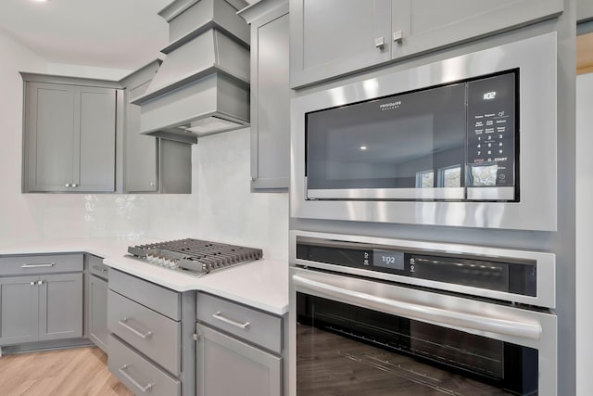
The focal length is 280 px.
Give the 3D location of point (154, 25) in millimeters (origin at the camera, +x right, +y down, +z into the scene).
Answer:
(-1192, -1445, 2309)

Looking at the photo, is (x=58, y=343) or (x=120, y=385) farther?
(x=58, y=343)

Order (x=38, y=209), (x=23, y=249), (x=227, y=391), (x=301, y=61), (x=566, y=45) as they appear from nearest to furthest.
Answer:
(x=566, y=45) < (x=301, y=61) < (x=227, y=391) < (x=23, y=249) < (x=38, y=209)

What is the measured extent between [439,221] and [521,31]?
0.48 m

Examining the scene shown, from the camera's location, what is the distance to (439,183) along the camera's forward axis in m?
0.73

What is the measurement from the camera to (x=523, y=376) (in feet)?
2.07

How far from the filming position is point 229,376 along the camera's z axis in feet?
4.25

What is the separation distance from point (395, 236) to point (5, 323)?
332cm

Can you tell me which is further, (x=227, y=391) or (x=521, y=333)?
(x=227, y=391)

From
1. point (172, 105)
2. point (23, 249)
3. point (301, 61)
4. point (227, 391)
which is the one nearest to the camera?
point (301, 61)

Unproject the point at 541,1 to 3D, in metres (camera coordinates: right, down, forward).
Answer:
(0.54, -0.44, 0.61)

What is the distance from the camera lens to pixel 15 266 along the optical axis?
7.73 feet

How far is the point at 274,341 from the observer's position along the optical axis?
1.14 m

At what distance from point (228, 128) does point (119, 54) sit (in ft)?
5.59

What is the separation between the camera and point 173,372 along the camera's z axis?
4.81ft

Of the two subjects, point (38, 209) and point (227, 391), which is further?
point (38, 209)

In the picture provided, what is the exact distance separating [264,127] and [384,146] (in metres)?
0.90

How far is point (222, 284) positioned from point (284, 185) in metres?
0.60

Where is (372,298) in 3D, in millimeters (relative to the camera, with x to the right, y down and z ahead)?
(226, 300, 826)

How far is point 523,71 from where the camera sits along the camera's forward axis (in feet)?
2.05

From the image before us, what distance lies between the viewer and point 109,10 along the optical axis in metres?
2.13

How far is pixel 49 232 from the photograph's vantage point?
9.50 feet

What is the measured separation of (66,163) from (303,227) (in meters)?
2.81
